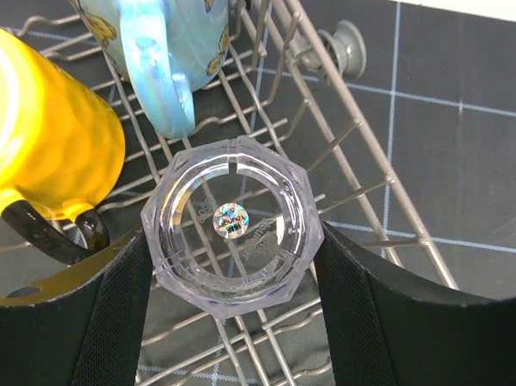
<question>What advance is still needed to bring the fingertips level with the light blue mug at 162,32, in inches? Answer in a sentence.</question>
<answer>For the fingertips to be even with the light blue mug at 162,32, the arm must advance 2.5 in.</answer>
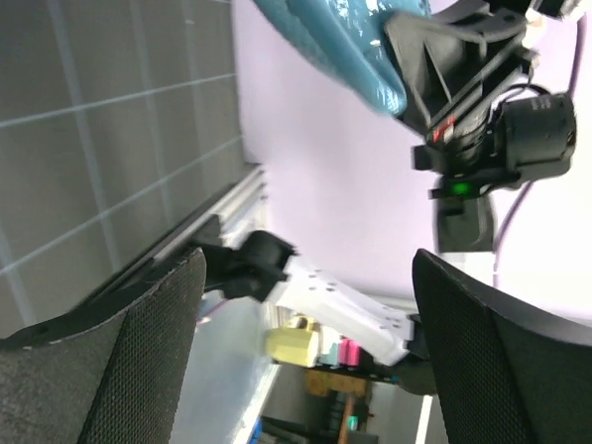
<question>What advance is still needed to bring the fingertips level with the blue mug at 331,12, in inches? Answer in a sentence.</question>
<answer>For the fingertips to be even with the blue mug at 331,12, the arm must advance 4.8 in.</answer>
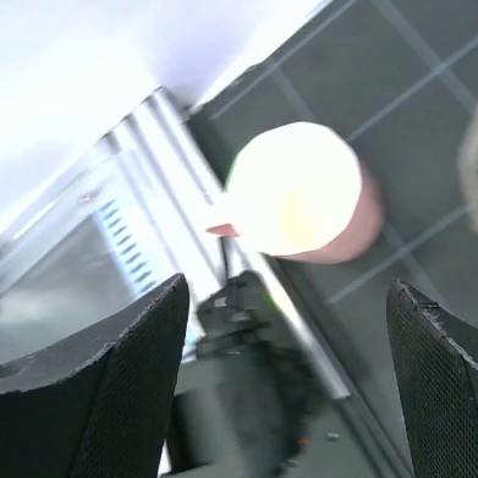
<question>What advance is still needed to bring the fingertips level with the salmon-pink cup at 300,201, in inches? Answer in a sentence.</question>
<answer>For the fingertips to be even with the salmon-pink cup at 300,201, the arm must advance 4.5 in.</answer>
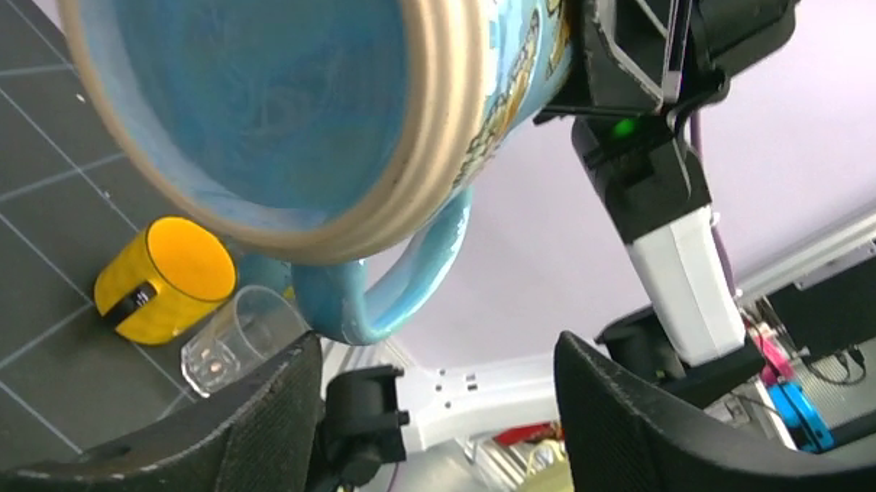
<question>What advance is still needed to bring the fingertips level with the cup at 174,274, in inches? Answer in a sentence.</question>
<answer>For the fingertips to be even with the cup at 174,274, the arm must advance 8.6 in.</answer>
